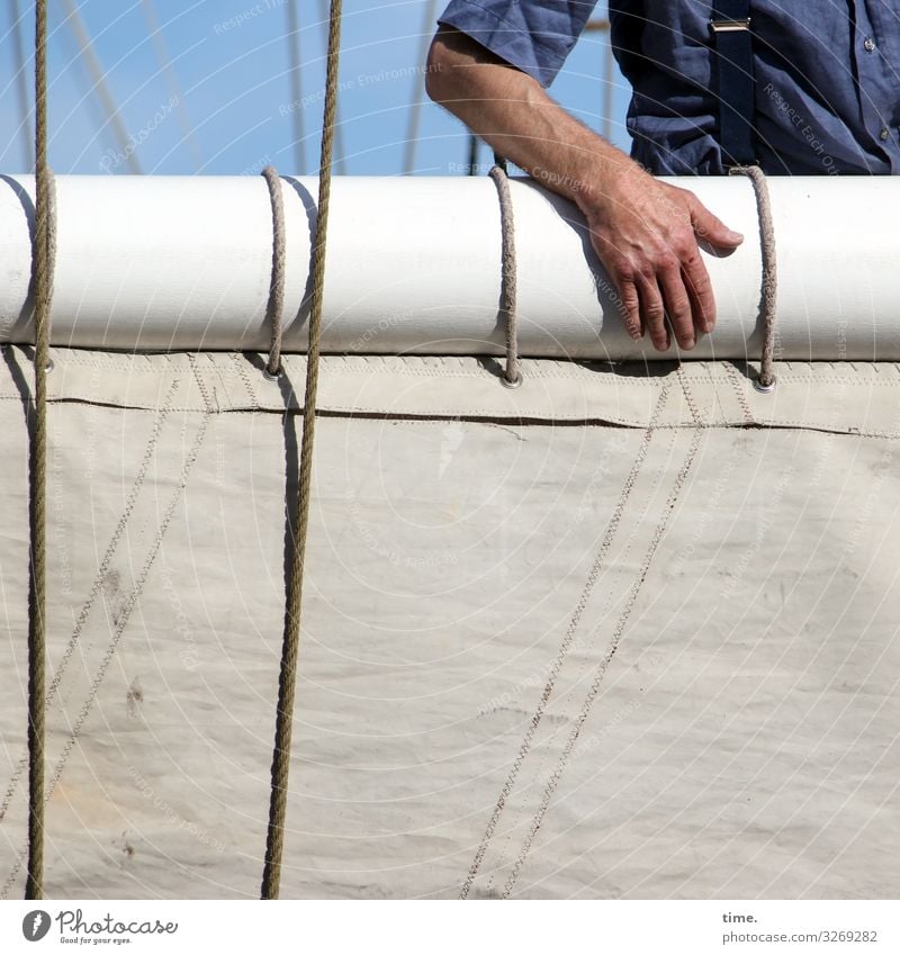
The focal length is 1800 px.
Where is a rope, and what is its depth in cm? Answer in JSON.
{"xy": [509, 275], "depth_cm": 187.2}
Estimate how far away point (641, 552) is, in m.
1.866
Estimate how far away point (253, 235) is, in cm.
186.1
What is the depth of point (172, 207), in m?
1.871
